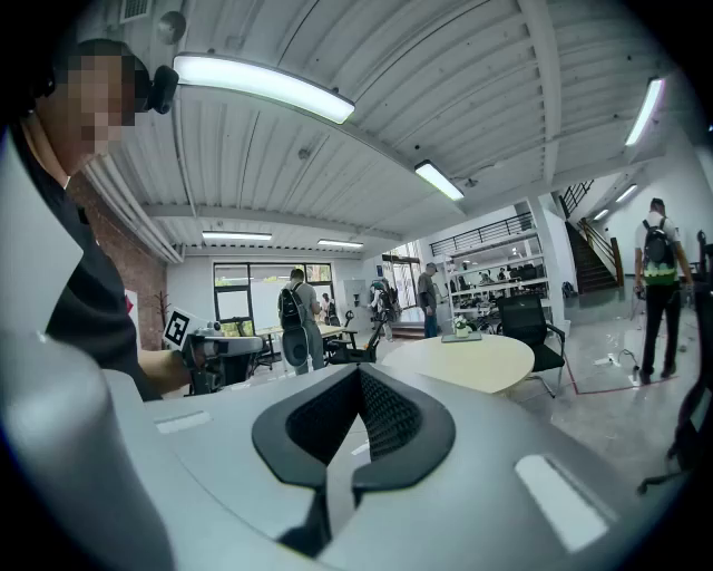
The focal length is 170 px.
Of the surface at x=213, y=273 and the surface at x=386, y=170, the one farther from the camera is the surface at x=213, y=273.
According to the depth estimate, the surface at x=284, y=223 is 2.7 m from the camera.
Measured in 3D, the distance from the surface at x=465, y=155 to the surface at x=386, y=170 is 1.1 m.
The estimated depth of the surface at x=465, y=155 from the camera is 1.8 m.
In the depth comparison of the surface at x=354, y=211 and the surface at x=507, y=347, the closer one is the surface at x=507, y=347.
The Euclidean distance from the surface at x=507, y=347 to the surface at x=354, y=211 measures 3.1 m.
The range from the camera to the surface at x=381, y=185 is 2.4 m.
